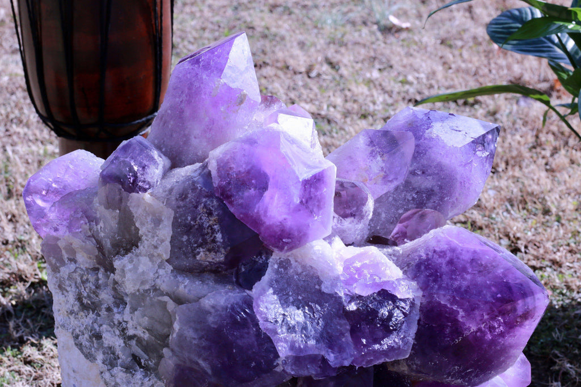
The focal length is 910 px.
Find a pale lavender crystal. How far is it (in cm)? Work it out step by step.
Pixel: (336, 308)
Edge pixels: (254, 301), (417, 314)
Apparent size = √((417 − 254)² + (314 − 301)²) = 164 px
Physical size ≈ 19.0 cm
Depth = focal length × physical size / apparent size = 910 × 19.0 / 164 = 105.4 cm
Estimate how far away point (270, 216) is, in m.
1.040
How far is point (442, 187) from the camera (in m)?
1.205
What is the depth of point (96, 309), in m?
1.139
